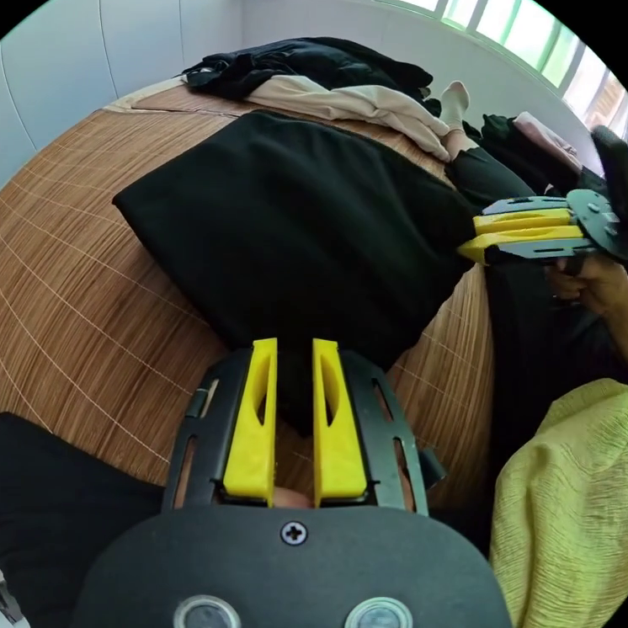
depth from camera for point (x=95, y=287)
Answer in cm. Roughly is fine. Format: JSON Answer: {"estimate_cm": 22}
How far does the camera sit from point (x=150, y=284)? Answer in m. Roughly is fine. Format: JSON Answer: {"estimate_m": 0.23}
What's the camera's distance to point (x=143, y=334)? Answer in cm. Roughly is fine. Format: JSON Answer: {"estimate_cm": 21}
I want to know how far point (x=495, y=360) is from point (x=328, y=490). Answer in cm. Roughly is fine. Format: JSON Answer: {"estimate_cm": 36}
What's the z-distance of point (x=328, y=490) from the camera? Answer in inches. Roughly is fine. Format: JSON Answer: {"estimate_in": 2}
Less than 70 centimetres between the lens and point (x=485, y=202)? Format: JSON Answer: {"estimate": true}
